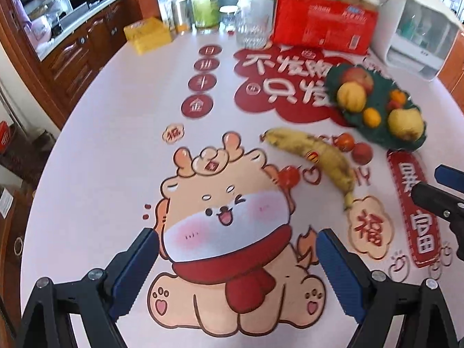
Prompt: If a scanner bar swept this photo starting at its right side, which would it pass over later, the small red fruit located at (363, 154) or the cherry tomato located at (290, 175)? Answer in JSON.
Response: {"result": "the cherry tomato"}

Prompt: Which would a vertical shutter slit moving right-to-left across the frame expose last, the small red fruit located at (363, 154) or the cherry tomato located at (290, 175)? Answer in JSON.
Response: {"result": "the cherry tomato"}

